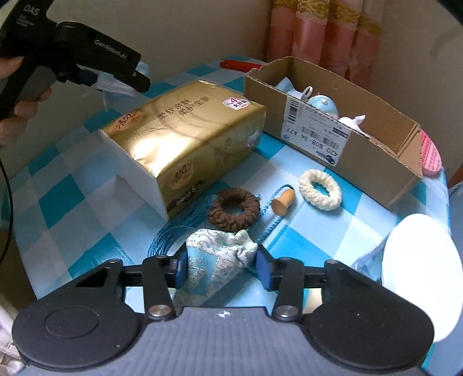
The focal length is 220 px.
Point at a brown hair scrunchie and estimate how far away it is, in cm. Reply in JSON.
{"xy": [227, 222], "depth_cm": 16.7}
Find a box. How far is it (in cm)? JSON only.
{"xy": [381, 165], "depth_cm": 17.7}
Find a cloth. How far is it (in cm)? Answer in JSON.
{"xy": [217, 255], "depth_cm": 12.1}
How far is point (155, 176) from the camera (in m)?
0.138
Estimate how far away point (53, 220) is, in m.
0.176
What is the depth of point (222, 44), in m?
0.418
